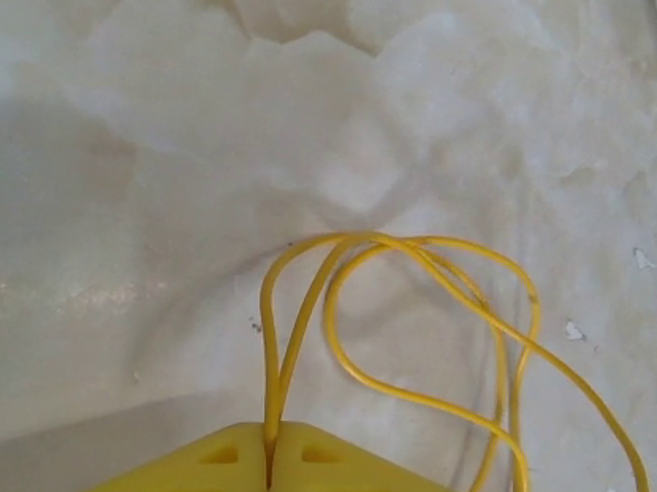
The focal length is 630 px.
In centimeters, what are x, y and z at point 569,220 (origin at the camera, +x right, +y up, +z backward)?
(7.1, 0.8, -19.2)

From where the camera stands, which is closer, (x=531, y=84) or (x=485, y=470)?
(x=485, y=470)

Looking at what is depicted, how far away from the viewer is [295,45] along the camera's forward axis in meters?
0.125

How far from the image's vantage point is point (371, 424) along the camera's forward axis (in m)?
0.134

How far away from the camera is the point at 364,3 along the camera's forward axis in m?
0.139

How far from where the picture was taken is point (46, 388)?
8.9 cm

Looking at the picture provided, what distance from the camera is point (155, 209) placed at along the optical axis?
4.04 inches

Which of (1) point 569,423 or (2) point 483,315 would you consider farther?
(1) point 569,423

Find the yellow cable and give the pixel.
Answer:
(401, 249)

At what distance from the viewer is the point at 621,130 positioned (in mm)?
219

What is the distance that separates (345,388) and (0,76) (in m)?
0.086

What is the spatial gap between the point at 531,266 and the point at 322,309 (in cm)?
7.7

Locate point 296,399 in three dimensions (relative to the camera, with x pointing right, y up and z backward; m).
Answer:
(-0.006, -0.029, -0.120)

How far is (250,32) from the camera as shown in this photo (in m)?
0.117

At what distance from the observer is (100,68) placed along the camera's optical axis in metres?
0.097

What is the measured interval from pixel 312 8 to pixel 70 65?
55 mm

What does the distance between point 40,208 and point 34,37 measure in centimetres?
2.6

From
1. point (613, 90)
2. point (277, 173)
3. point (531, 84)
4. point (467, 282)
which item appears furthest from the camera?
point (613, 90)
